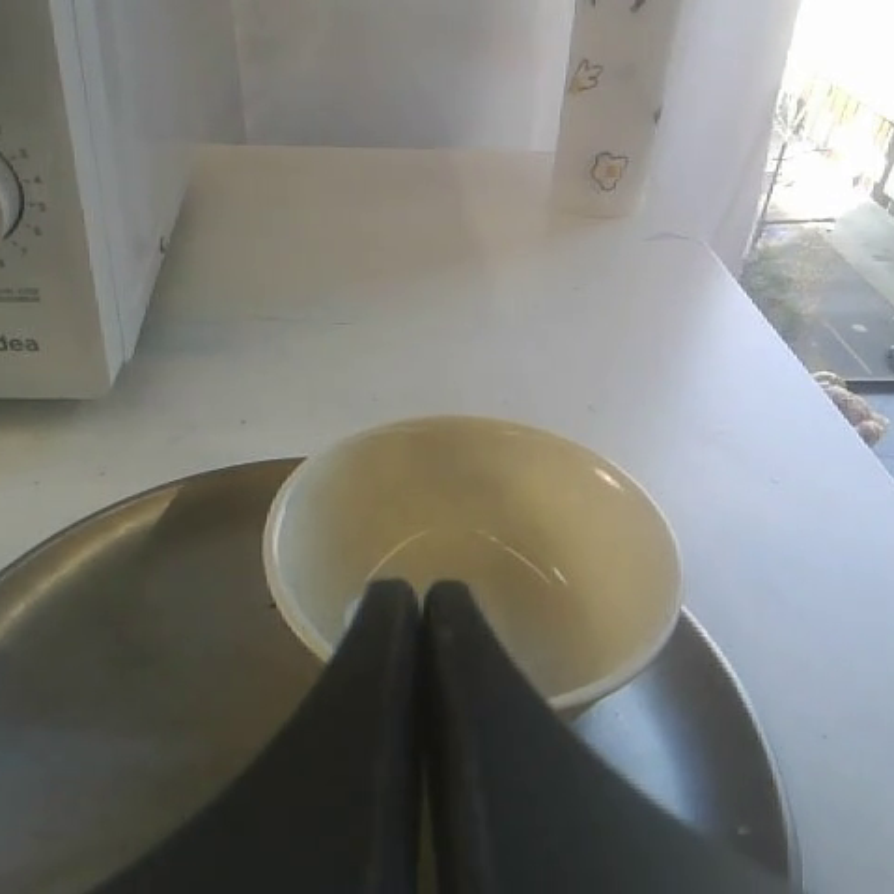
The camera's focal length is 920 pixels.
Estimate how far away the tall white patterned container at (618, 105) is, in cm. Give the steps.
Physical size ≈ 5.8 cm
Edges: (564, 98), (660, 112)
Apparent size = √((660 - 564)² + (112 - 98)²) = 97 px
Depth = focal length · physical size / apparent size = 920 · 5.8 / 97 = 55.0 cm
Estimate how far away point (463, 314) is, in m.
0.496
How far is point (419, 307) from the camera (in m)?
0.501
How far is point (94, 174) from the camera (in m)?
0.355
